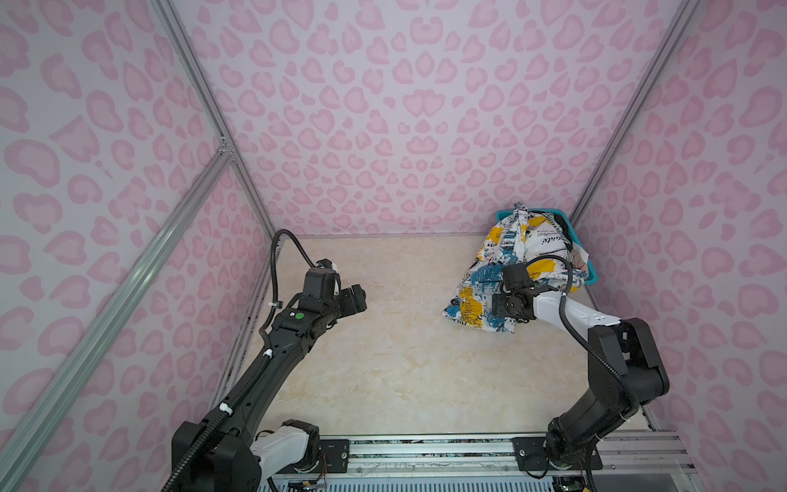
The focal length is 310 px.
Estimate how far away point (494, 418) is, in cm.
81.0
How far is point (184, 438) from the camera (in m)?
0.394
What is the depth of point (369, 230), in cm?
124.9
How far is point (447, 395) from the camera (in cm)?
84.0
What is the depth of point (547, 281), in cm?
94.1
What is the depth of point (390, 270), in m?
1.123
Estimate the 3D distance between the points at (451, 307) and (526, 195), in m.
0.506
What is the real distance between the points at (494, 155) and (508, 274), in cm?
45.8
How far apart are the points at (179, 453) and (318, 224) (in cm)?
92.5
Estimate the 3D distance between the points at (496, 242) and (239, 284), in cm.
88.4
